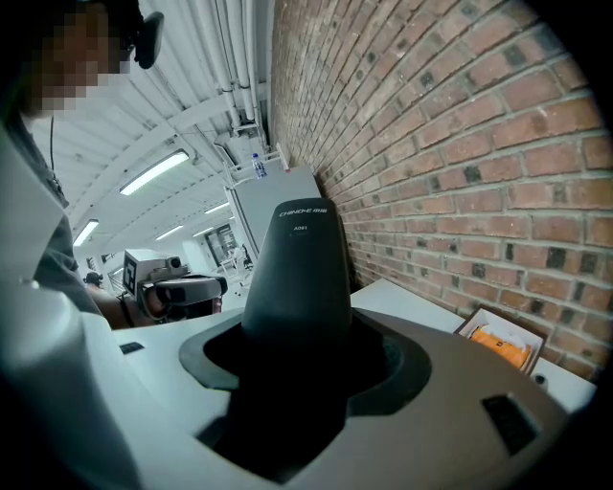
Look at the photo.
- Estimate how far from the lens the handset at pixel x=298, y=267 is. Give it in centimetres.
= 8.8
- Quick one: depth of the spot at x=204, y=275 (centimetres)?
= 18.2
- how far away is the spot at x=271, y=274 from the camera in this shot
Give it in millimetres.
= 86
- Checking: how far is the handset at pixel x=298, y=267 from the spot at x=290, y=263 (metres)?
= 0.006
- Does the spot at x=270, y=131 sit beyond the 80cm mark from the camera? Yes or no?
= Yes.
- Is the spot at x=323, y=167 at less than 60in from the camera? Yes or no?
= Yes.
